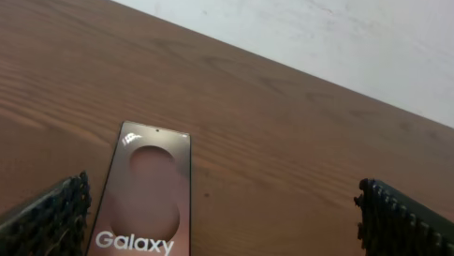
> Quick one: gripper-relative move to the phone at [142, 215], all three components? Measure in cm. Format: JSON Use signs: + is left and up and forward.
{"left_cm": 7.4, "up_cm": -13.6, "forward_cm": 11.1}
